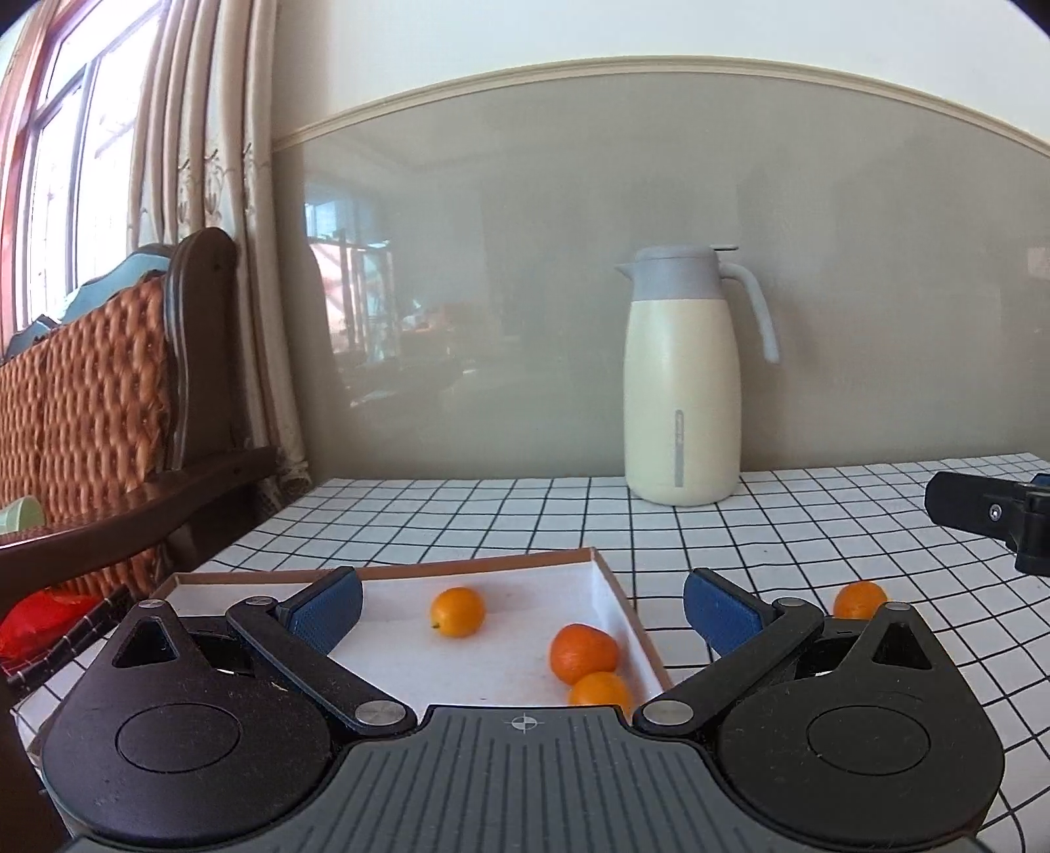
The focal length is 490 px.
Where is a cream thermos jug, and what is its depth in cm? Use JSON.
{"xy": [680, 359], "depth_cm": 46.5}
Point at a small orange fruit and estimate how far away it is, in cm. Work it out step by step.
Position in the image: (457, 611)
Opposite edges: (430, 612), (485, 612)
Apparent size = 485 - 430 = 55 px
Physical size ≈ 3.6 cm
Distance = focal length × physical size / apparent size = 490 × 3.6 / 55 = 32.1 cm
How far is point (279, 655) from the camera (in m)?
0.072
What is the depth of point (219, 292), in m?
0.580
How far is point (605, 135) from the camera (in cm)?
53.4
